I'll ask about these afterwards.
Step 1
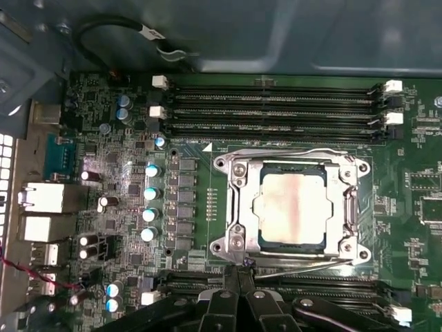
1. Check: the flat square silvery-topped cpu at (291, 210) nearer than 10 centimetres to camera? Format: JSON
{"estimate": false}
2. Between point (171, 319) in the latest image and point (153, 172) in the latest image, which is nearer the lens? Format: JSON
{"estimate": "point (171, 319) in the latest image"}
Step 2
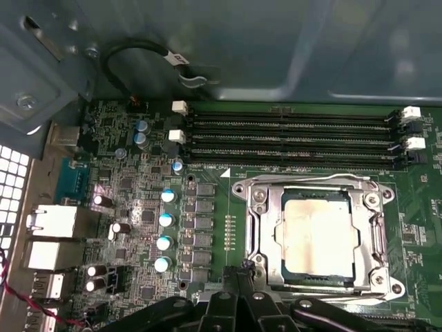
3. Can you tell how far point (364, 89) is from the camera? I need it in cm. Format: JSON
{"estimate_cm": 17.8}
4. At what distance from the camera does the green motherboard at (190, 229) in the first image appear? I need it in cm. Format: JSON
{"estimate_cm": 17.6}
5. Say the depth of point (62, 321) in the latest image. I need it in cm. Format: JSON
{"estimate_cm": 13.9}
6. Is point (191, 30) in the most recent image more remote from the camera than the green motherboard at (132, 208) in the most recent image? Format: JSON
{"estimate": false}
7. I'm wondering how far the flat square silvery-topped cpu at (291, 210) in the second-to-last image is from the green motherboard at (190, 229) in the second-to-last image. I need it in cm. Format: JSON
{"estimate_cm": 6.6}
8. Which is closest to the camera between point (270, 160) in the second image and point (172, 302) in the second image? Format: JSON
{"estimate": "point (172, 302) in the second image"}
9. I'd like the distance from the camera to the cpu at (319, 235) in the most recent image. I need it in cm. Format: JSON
{"estimate_cm": 16.3}
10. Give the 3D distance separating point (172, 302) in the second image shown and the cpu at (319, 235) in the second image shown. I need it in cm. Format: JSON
{"estimate_cm": 10.0}
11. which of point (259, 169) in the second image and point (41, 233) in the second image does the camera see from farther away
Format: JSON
{"estimate": "point (259, 169) in the second image"}
